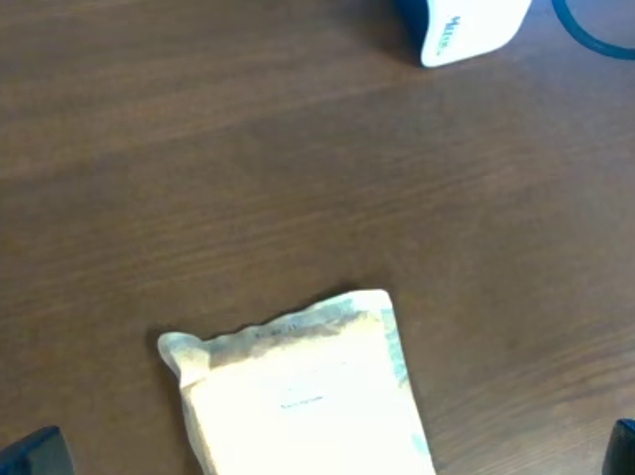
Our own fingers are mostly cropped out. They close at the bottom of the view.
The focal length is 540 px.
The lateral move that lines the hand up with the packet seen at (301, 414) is 2.4 centimetres to the left.
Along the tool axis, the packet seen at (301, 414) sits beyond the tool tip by 18.2 centimetres.
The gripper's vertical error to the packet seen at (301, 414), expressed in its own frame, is 15.3 centimetres down.
